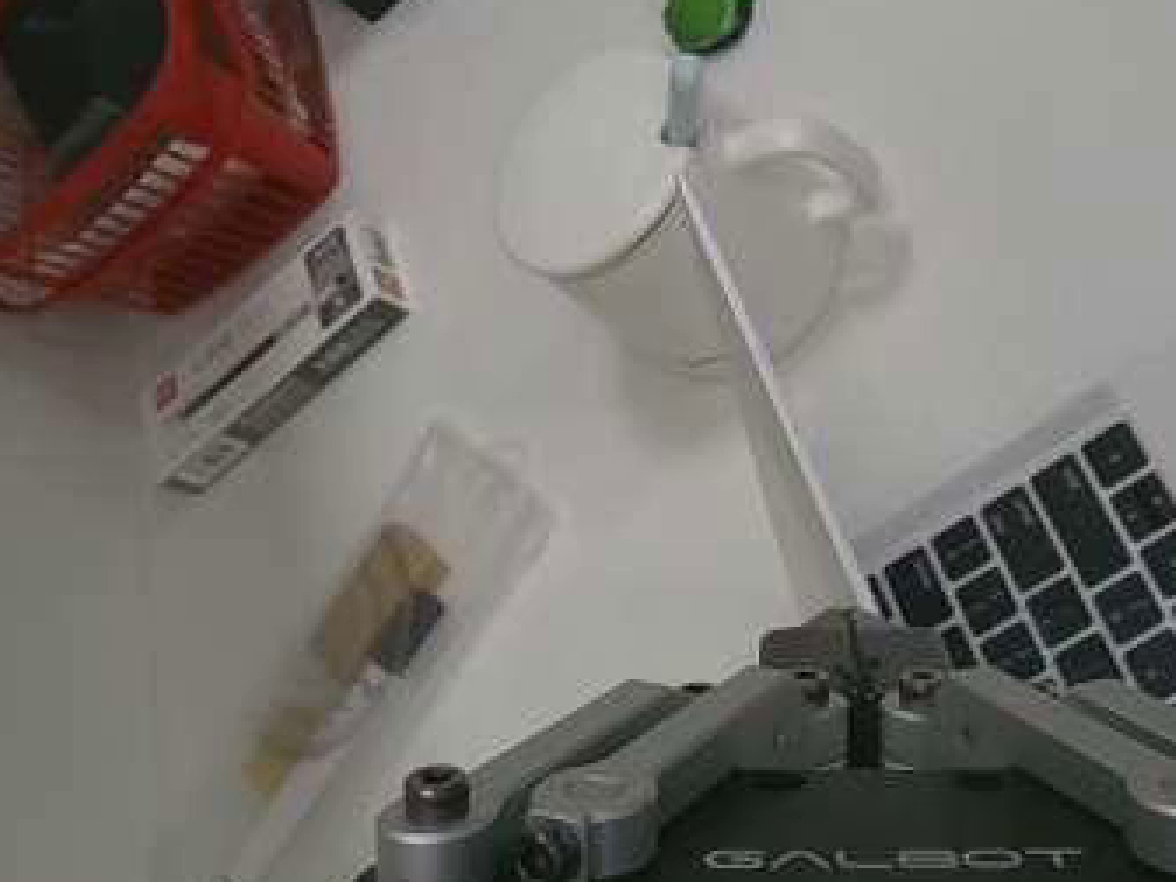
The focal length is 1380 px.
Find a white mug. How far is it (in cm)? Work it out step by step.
Pixel: (589, 176)
Edge pixels: (519, 136), (834, 288)
Size in pixels = sqrt((834 - 519)^2 + (288 - 136)^2) = 350 px
Physical size: about 12.2 cm
Distance from the camera = focal length * physical size / size in pixels = 1380 * 12.2 / 350 = 48.1 cm
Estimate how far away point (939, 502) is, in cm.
43.8
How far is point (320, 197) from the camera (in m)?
0.683
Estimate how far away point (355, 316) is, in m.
0.607
